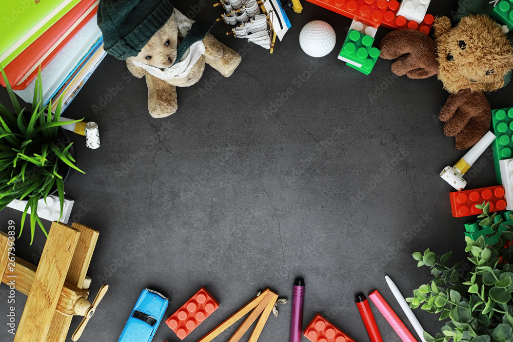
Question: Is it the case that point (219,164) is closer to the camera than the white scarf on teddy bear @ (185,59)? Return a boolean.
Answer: false

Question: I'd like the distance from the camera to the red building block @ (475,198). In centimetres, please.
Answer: I'd say 44.8 cm.

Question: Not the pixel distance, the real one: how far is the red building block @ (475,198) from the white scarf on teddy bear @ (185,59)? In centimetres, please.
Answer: Around 36.5 cm, point to point.

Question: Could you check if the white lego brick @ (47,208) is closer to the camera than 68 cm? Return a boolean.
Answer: true

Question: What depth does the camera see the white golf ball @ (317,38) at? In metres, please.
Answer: Looks like 0.432 m.

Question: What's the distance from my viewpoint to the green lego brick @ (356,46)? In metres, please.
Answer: It's about 0.440 m away.

